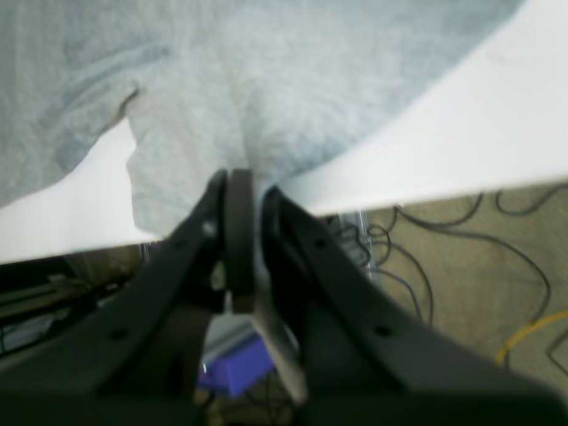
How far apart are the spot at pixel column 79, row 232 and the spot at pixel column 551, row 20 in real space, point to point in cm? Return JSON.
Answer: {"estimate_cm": 29.5}
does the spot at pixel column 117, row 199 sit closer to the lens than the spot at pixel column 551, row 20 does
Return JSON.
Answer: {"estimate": false}
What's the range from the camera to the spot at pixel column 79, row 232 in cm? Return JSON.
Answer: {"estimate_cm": 25.3}
